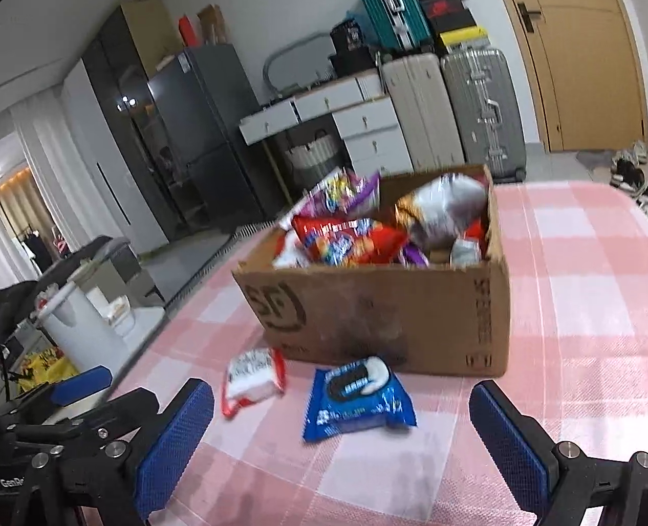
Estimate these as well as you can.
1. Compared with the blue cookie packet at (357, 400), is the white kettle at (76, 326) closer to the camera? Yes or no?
No
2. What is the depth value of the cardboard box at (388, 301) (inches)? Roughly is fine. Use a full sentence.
The camera sees the cardboard box at (388, 301) at a depth of 8 in.
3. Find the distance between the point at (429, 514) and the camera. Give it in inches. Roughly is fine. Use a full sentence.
From where the picture was taken, the point at (429, 514) is about 6 in away.
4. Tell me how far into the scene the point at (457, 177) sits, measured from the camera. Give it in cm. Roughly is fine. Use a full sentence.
The point at (457, 177) sits 25 cm from the camera.
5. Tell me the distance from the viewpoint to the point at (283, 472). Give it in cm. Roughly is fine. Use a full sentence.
The point at (283, 472) is at a depth of 22 cm.
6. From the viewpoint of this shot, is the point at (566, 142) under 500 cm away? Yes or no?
Yes
